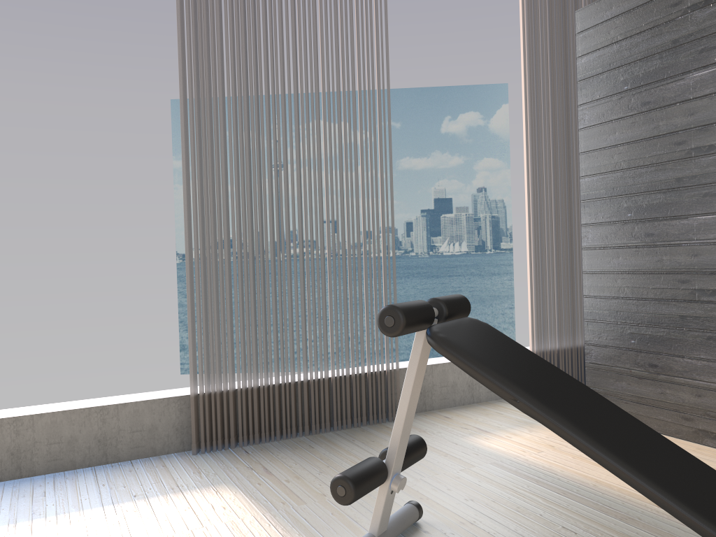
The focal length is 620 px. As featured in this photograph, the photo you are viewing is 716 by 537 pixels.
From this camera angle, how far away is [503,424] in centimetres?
316

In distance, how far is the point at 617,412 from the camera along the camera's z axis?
5.12 feet

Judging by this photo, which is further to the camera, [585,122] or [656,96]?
[585,122]

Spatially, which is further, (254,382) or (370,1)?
(370,1)

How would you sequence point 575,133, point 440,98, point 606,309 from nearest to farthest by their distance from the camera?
1. point 606,309
2. point 575,133
3. point 440,98

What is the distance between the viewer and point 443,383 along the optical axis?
11.6 ft

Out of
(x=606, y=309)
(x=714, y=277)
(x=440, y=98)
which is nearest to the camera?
(x=714, y=277)

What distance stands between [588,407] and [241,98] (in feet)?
7.12

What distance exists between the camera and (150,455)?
2.81 metres

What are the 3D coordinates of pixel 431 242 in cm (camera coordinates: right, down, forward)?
(385, -133, 3237)

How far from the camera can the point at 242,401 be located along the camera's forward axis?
115 inches

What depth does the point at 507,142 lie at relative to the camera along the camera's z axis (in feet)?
105

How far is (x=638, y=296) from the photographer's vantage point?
2995 millimetres

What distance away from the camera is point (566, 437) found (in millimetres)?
1356

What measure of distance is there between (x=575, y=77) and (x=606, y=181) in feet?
3.68

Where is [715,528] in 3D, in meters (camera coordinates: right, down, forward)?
(0.70, 0.51, 1.21)

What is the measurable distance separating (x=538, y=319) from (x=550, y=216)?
2.10ft

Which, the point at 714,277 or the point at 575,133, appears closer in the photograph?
the point at 714,277

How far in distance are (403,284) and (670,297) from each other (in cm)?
2968

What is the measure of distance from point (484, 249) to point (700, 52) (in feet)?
98.4

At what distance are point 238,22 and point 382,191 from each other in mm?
1084

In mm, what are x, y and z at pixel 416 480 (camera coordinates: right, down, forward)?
(227, 823, 2406)

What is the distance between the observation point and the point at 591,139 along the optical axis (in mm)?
3213
